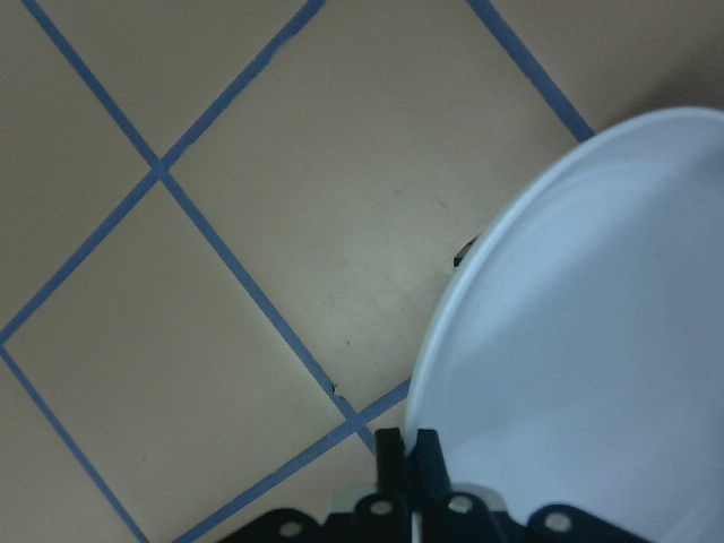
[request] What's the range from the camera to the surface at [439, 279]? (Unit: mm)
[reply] 370 millimeters
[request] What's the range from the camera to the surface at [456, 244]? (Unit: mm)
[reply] 363 millimeters
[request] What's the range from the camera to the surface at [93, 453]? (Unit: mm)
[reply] 487 millimeters
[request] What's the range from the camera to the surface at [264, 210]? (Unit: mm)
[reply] 399 millimeters
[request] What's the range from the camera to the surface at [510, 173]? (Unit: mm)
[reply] 346 millimeters
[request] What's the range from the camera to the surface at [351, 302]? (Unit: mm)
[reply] 392 millimeters
